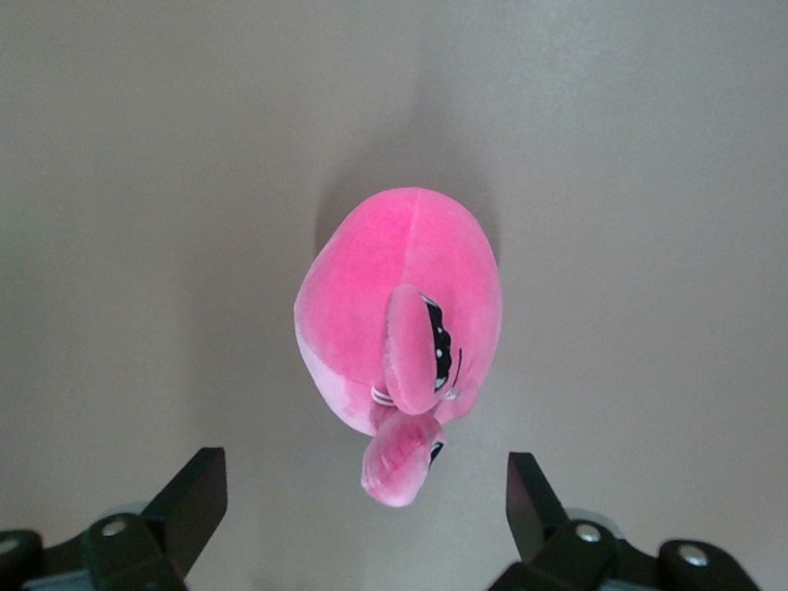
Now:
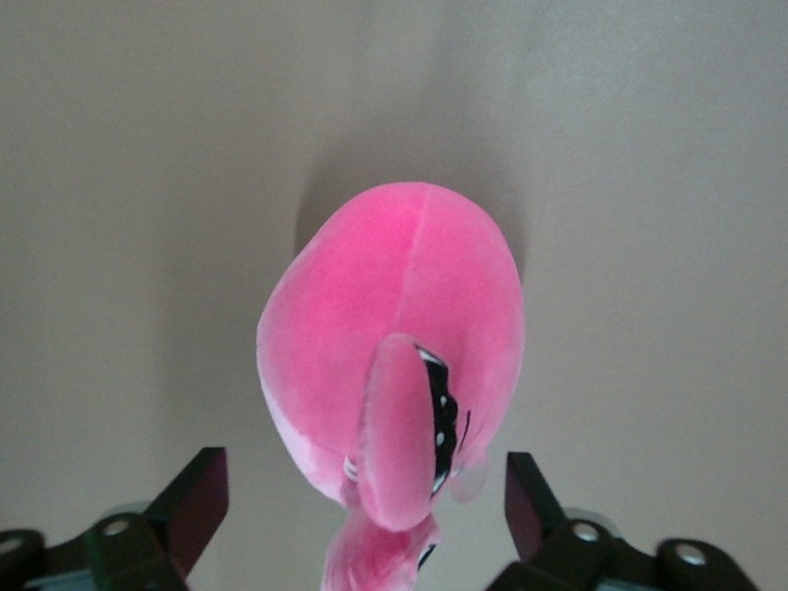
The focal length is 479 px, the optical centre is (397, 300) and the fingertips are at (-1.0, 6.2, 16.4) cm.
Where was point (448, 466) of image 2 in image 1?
[446, 375]
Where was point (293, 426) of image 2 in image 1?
[331, 370]
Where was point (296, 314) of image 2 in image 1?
[327, 288]
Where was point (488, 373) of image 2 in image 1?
[473, 321]
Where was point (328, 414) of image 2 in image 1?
[357, 355]
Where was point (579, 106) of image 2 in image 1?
[530, 121]
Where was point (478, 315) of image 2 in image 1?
[462, 278]
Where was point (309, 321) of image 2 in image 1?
[338, 292]
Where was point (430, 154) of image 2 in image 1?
[418, 166]
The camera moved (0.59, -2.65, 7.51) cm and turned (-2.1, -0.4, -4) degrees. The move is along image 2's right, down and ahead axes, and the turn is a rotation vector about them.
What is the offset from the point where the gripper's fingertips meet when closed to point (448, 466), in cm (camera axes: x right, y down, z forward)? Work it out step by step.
Same point in image 1: (446, 375)
Lens distortion: small
Without the rotation = (446, 375) rotated by (2.1, 0.4, 4) degrees = (444, 360)
Disparity in y = 360 − 466 = -106 px
Pixels from centre = 360 − 300 = 60 px
Depth = (focal length × move down − pixels from centre × move ahead) / disparity = (479 × (-2.65) − 60 × 7.51) / (-106) = (-1269.35 − 450.6) / (-106) = -1719.95 / (-106) = 16.2 cm
Right of the camera = (x − centre x) × depth / focal length = (448 − 397) × 16.2 / 479 = 1.7 cm
Down from the camera = (y − centre y) × depth / focal length = (466 − 300) × 16.2 / 479 = 5.6 cm
From the fingertips = (right, down, depth) − fingertips = (1.7, 5.6, 16.2) − (-1.0, 6.2, 16.4) = (2.7, -0.6, -0.2) cm
Would closing now pinch that exact spot? maybe
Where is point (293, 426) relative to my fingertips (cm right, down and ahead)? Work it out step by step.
Same point in image 1: (331, 370)
Lens distortion: small
Without the rotation = (331, 370) rotated by (2.1, 0.4, 4) degrees = (331, 347)
Disparity in y = 347 − 426 = -79 px
Pixels from centre = 347 − 300 = 47 px
Depth = (focal length × move down − pixels from centre × move ahead) / disparity = (479 × (-2.65) − 47 × 7.51) / (-79) = (-1269.35 − 352.97) / (-79) = -1622.32 / (-79) = 20.5 cm
Right of the camera = (x − centre x) × depth / focal length = (293 − 397) × 20.5 / 479 = -4.5 cm
Down from the camera = (y − centre y) × depth / focal length = (426 − 300) × 20.5 / 479 = 5.4 cm
From the fingertips = (right, down, depth) − fingertips = (-4.5, 5.4, 20.5) − (-1.0, 6.2, 16.4) = (-3.5, -0.8, 4.1) cm
Would closing now pinch that exact spot? no
